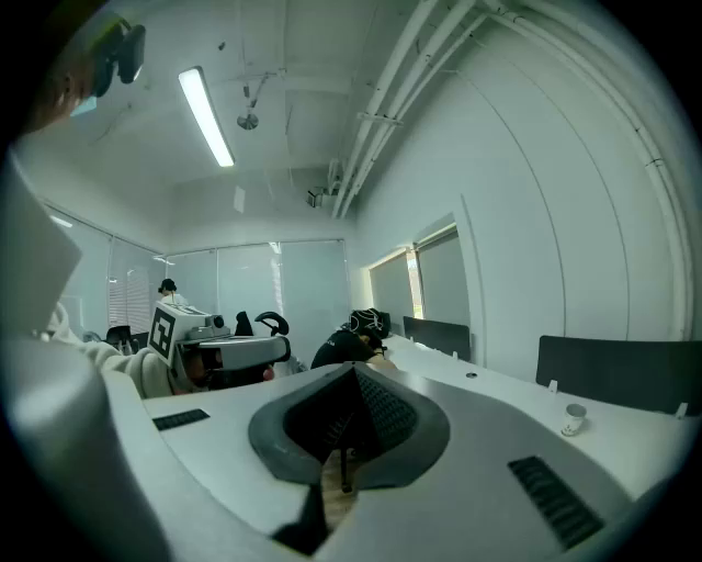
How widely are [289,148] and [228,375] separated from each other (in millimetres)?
3105

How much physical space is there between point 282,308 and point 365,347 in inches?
80.42

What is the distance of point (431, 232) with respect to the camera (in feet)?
4.581

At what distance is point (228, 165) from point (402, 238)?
217.0cm

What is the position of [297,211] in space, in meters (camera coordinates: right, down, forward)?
(-1.065, -1.333, 2.870)

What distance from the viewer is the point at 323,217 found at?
2.981 meters

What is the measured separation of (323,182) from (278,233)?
4.506 ft

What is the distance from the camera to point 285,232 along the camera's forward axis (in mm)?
2780

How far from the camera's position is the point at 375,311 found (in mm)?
2181

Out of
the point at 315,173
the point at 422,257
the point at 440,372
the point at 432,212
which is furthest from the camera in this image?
the point at 315,173

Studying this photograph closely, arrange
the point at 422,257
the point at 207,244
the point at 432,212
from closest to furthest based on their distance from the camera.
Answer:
the point at 432,212, the point at 422,257, the point at 207,244

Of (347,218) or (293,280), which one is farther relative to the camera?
(347,218)

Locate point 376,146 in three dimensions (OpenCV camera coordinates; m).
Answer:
(0.228, -1.426, 1.447)

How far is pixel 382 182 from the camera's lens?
196.8cm

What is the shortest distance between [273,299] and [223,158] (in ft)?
6.897

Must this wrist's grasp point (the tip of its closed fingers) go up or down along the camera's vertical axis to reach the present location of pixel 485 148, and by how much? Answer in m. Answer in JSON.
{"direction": "up", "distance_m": 0.850}

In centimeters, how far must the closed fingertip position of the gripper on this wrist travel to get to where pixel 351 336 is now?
101.1

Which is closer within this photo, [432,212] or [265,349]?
[265,349]

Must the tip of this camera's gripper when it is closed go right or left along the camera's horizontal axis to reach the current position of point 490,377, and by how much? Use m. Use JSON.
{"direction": "right", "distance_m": 0.733}

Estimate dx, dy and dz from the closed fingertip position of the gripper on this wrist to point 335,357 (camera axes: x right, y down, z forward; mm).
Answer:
(-121, 429, 910)

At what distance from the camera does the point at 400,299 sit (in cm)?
209.2

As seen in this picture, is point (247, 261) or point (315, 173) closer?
point (247, 261)

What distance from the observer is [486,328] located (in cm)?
85.3

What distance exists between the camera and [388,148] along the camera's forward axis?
5.498 feet

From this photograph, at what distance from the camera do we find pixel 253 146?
1900 millimetres

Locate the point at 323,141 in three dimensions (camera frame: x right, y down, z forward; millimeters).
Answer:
(-491, -2184, 2082)

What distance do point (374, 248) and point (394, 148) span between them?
1344 mm
